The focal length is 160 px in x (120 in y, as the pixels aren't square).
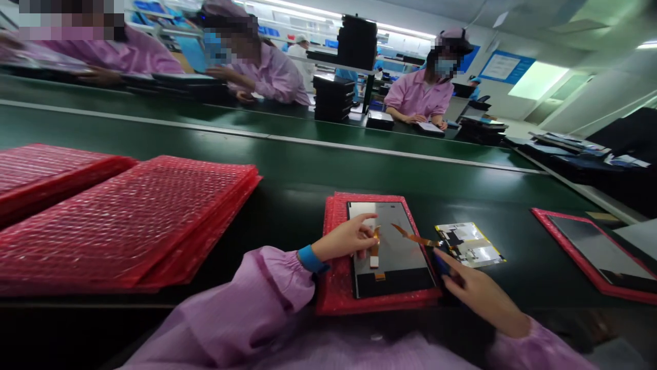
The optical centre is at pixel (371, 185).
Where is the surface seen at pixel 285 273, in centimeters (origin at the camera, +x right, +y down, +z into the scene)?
(-11.6, 15.8, 22.0)

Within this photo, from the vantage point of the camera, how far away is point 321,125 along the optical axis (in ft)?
3.188

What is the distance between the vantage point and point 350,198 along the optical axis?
1.386ft

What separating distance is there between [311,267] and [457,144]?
1.154 metres

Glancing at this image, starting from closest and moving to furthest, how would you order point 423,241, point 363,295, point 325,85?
point 363,295
point 423,241
point 325,85

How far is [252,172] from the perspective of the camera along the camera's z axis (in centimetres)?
37.3

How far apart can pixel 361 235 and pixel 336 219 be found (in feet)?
0.255

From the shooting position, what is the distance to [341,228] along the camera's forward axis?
11.00 inches

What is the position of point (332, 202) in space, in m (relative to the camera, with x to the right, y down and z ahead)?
(-0.097, 0.059, 0.407)

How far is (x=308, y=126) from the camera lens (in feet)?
4.129

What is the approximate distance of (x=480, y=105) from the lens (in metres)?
3.540

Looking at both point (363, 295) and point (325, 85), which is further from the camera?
point (325, 85)

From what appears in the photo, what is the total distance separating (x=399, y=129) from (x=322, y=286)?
4.343ft

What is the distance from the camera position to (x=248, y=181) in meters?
0.362

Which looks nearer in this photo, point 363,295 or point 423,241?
point 363,295

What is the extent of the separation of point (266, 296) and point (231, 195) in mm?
245

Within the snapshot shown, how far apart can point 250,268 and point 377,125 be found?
102.2 centimetres

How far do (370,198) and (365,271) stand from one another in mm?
217

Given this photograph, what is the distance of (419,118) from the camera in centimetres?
107.1

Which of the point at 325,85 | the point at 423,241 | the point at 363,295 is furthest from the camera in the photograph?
the point at 325,85

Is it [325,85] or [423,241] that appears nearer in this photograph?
[423,241]

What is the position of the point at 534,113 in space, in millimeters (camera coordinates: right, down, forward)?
(5995, -3438, 5947)

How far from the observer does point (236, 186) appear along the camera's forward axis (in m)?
0.334
